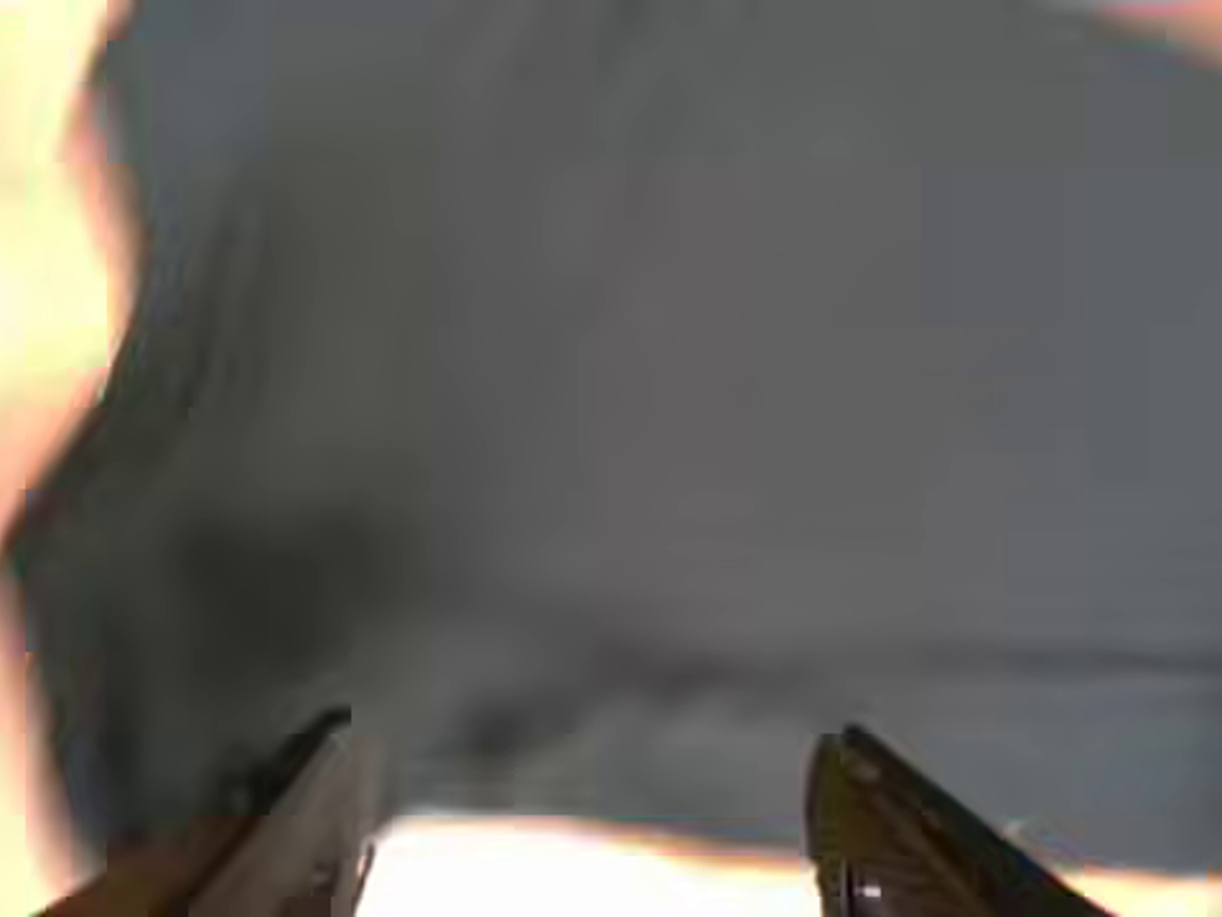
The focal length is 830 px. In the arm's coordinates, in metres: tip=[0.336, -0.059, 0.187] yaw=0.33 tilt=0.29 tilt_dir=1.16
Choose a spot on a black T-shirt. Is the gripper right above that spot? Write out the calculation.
Black T-shirt: pixel (762, 370)
Where the gripper would land: (483, 420)
Offset right in the picture ≈ 0.100 m
Offset up in the picture ≈ 0.015 m
Picture right, in the arm's axes = (cos(yaw), sin(yaw)) = (cos(0.33), sin(0.33)) = (0.946, 0.324)
Picture up, in the arm's axes = (-sin(yaw), cos(yaw)) = (-0.324, 0.946)
Move = offset right * picture right + offset up * picture up = 0.100 * (0.946, 0.324) + 0.015 * (-0.324, 0.946) = (0.090, 0.047) m
Goal = tip + move = (0.336, -0.059) + (0.090, 0.047) = (0.426, -0.012) m
Distance to move = sqrt(0.090^2 + 0.047^2) = 0.102 m
Lined up (within 0.02 m)? 0.102 >= 0.02, so no
